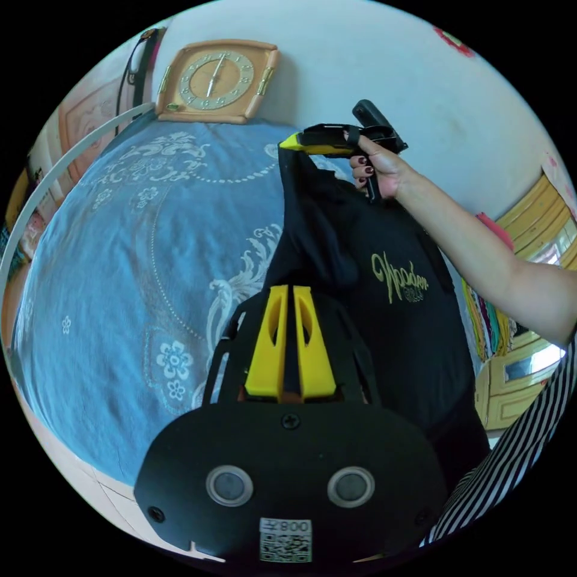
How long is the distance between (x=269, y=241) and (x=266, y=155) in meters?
0.328

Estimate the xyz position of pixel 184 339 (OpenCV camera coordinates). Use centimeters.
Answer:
(-12.9, 5.6, 17.3)

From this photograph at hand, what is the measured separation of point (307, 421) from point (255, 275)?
0.215 meters

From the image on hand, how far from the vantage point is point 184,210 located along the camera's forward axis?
0.242 meters

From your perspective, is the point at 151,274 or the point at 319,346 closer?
the point at 319,346

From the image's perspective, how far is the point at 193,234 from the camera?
0.762 ft

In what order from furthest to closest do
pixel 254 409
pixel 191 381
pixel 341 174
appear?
1. pixel 341 174
2. pixel 191 381
3. pixel 254 409

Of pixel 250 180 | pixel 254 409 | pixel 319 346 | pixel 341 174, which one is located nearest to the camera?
pixel 254 409

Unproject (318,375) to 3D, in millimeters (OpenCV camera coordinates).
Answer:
(11, 35, 66)

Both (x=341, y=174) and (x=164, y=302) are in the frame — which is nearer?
(x=164, y=302)

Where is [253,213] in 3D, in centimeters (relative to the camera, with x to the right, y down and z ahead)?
(-7.1, -14.7, 28.7)

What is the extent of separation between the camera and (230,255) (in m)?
0.240

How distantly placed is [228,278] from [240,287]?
22 mm

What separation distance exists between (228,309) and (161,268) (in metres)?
0.116

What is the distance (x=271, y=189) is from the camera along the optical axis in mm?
330

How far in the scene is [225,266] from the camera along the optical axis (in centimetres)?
23.1

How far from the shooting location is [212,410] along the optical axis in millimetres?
48

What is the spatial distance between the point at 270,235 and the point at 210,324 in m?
0.176

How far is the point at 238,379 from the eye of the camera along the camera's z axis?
64 mm

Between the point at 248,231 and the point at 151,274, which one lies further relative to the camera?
the point at 248,231

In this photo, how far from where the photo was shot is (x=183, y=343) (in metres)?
0.171

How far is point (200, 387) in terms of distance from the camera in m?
0.159

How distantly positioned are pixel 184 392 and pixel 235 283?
0.154 meters
